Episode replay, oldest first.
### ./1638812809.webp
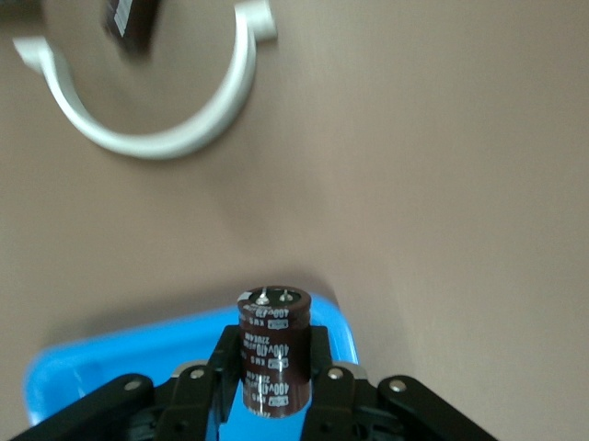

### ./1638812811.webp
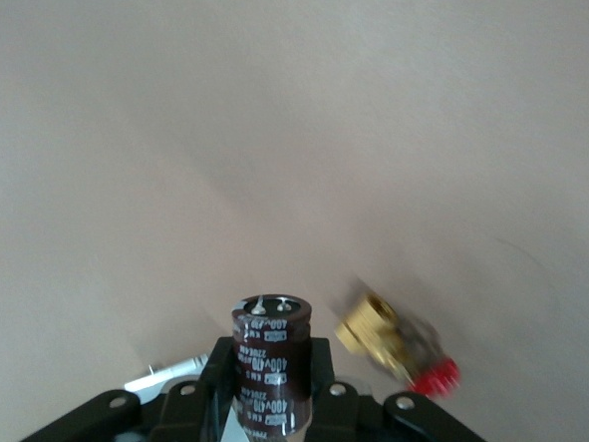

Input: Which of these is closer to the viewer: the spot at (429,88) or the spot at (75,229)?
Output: Closer: the spot at (429,88)
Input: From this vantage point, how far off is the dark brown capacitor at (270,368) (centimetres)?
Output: Roughly 13.3 cm from the viewpoint.
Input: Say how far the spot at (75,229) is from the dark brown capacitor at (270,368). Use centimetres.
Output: ~30.0 cm
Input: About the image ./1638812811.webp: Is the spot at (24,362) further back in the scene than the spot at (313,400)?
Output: yes
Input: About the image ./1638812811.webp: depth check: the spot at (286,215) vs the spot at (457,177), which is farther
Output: Looks like the spot at (286,215).
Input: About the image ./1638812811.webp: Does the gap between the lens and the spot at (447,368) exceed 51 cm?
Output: no
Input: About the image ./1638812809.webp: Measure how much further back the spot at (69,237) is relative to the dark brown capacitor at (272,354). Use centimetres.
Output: Around 17.0 cm deeper.
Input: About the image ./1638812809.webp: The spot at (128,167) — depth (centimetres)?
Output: It's about 29.5 cm away.
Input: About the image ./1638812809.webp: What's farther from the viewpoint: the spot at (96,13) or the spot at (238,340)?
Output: The spot at (96,13) is further.
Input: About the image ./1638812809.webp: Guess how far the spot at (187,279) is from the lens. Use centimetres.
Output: The depth is 29.5 cm.
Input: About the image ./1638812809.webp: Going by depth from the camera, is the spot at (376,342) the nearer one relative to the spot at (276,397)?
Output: no
